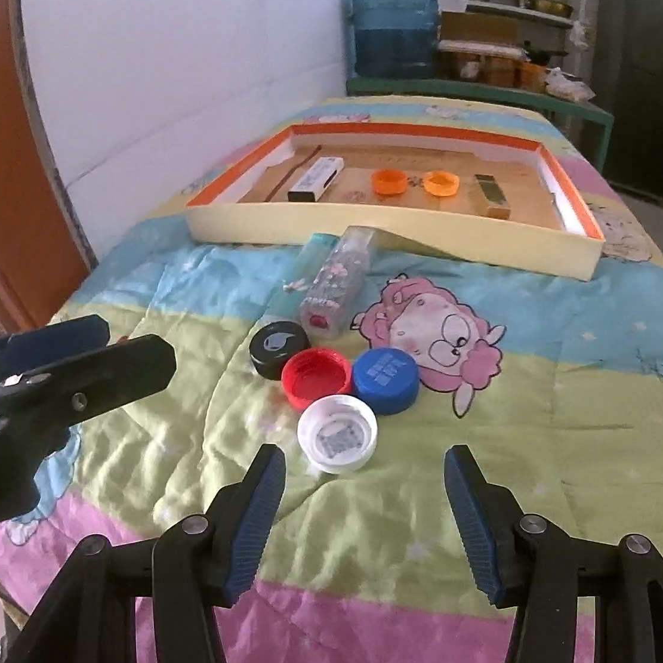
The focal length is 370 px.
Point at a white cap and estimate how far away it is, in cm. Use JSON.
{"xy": [339, 426], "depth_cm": 14.8}
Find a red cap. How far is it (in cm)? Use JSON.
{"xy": [319, 372], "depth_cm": 16.7}
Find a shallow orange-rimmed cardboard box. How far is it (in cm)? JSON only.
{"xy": [568, 250], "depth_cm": 20.2}
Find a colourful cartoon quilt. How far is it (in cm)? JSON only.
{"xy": [588, 396], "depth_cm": 15.8}
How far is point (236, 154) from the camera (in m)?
0.424
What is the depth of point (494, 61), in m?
0.783
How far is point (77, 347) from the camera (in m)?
0.133
